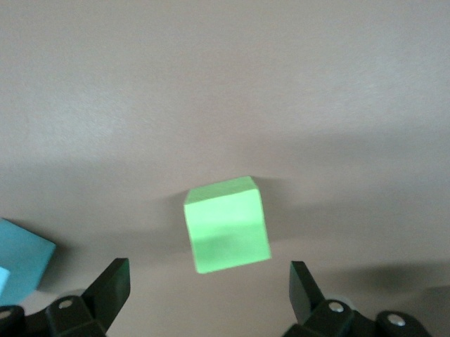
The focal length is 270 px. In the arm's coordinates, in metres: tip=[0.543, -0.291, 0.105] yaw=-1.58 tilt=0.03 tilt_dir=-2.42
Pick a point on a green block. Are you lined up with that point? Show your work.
Green block: pixel (223, 213)
Spot straight below the gripper: (212, 243)
Error right in the picture ≈ 0.010 m
Error up in the picture ≈ 0.023 m
Picture right, in the arm's axes = (cos(yaw), sin(yaw)) = (cos(-1.58), sin(-1.58)) = (-0.009, -1.000)
Picture up, in the arm's axes = (-sin(yaw), cos(yaw)) = (1.000, -0.009)
Move = error right * picture right + error up * picture up = 0.010 * (-0.009, -1.000) + 0.023 * (1.000, -0.009) = (0.023, -0.010) m
Goal = tip + move = (0.543, -0.291) + (0.023, -0.010) = (0.566, -0.301) m
Length of the move = sqrt(0.023^2 + (-0.010)^2) = 0.025 m
Lined up (within 0.02 m)? 0.025 >= 0.02, so no
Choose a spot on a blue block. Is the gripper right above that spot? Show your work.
Blue block: pixel (25, 253)
Spot straight below the gripper: (212, 243)
Error right in the picture ≈ -0.171 m
Error up in the picture ≈ -0.018 m
Picture right, in the arm's axes = (cos(yaw), sin(yaw)) = (cos(-1.58), sin(-1.58)) = (-0.009, -1.000)
Picture up, in the arm's axes = (-sin(yaw), cos(yaw)) = (1.000, -0.009)
Move = error right * picture right + error up * picture up = -0.171 * (-0.009, -1.000) + (-0.018) * (1.000, -0.009) = (-0.016, 0.171) m
Goal = tip + move = (0.543, -0.291) + (-0.016, 0.171) = (0.527, -0.120) m
Length of the move = sqrt((-0.016)^2 + 0.171^2) = 0.172 m
Lined up (within 0.02 m)? 0.172 >= 0.02, so no
